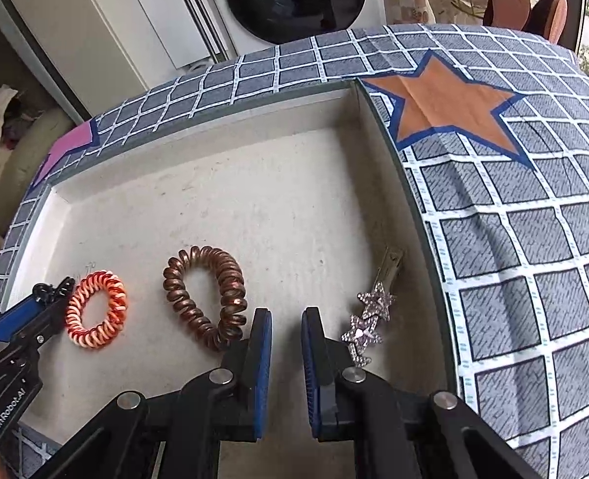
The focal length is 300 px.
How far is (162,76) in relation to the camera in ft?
3.07

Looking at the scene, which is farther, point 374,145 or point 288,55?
point 288,55

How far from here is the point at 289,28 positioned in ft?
3.02

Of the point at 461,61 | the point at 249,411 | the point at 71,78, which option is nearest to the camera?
the point at 249,411

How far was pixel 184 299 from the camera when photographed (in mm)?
137

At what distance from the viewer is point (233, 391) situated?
73mm

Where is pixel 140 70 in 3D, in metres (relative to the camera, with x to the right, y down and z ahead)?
(-0.497, -0.557, 0.779)

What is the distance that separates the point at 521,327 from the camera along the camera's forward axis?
4.12 inches

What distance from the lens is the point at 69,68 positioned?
66.1 cm

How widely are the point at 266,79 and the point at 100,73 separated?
0.84m

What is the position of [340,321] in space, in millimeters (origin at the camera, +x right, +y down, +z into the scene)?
(20, 36, 129)

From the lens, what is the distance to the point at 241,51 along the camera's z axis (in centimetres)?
100.4

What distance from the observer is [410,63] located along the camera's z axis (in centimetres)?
22.7

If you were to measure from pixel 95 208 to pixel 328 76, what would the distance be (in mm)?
237

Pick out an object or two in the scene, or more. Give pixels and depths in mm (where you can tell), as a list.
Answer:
- tablecloth [560, 251]
- rhinestone star hair clip [367, 319]: 120 mm
- brown coil [204, 294]: 150 mm
- tray wall [395, 181]: 132 mm

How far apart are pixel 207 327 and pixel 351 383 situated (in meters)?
0.08

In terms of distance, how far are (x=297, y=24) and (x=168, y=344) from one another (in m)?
1.14

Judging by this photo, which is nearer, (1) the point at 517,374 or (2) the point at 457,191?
(1) the point at 517,374
